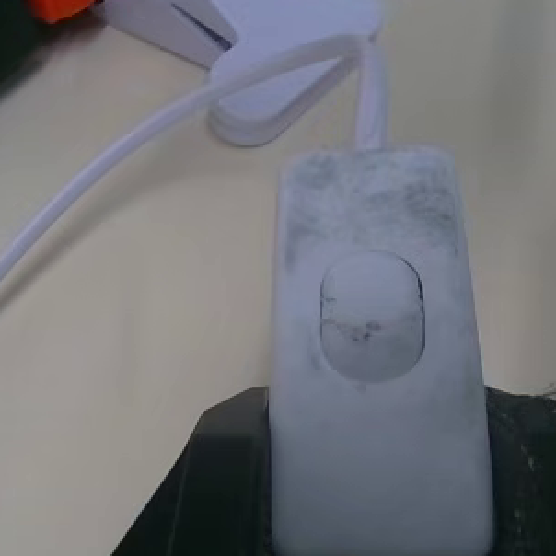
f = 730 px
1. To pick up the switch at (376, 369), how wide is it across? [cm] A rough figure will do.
1 centimetre
